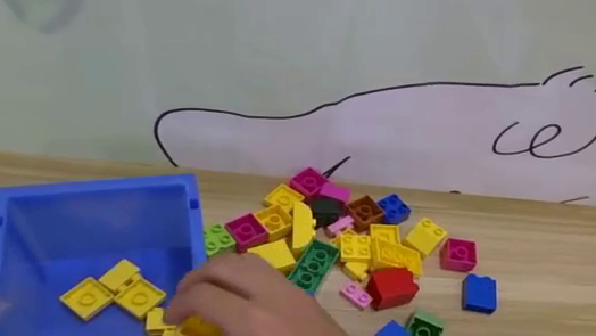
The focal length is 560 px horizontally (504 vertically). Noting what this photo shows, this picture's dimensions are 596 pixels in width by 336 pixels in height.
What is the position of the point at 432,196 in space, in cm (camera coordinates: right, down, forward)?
(15.9, 3.8, 64.6)

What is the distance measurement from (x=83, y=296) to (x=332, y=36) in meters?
0.33

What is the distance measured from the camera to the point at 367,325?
0.52 meters

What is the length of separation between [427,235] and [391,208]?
2.06 inches

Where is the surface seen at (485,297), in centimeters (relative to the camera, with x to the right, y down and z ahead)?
(19.3, 14.8, 54.7)

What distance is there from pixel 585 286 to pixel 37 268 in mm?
547

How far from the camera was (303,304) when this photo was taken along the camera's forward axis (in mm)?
305

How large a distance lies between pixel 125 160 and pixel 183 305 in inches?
12.52

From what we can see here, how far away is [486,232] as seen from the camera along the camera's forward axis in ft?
2.03

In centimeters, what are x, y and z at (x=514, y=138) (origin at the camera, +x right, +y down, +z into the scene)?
(23.5, -3.6, 58.7)

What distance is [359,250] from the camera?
55.7cm

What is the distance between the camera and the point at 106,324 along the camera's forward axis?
49.0 cm

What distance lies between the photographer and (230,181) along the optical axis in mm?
627

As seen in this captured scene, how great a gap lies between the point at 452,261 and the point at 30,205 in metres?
0.40

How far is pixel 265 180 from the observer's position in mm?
638

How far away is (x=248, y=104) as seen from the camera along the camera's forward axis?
55.5 centimetres

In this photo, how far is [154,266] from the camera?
0.54 meters
